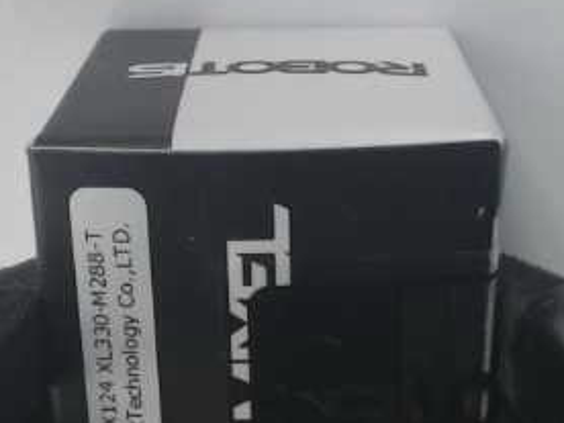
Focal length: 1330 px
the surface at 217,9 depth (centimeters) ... 18.0
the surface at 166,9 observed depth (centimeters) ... 18.1
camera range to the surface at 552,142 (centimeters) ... 18.8
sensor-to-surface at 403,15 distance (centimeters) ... 18.0
